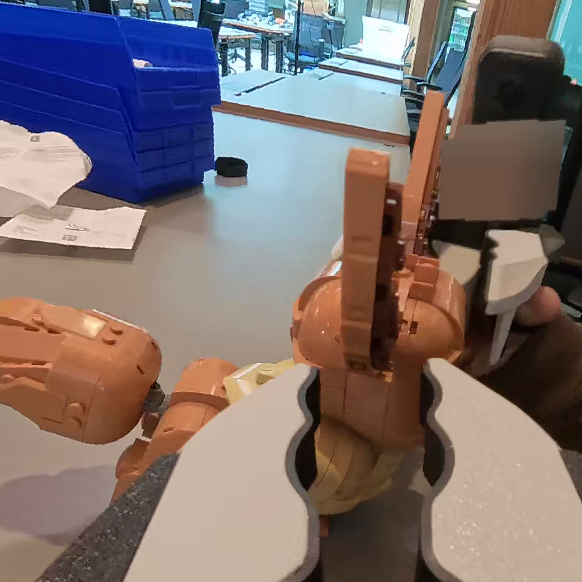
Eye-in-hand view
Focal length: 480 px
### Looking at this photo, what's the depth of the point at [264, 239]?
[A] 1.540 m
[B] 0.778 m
[B]

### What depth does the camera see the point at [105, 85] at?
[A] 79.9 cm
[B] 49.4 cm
[A]

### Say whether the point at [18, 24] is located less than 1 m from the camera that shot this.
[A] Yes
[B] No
[A]

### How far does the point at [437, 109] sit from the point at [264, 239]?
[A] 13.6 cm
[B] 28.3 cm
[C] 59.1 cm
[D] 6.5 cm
[C]

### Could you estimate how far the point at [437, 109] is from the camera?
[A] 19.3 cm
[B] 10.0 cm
[A]

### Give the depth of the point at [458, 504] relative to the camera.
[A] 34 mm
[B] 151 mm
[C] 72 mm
[C]

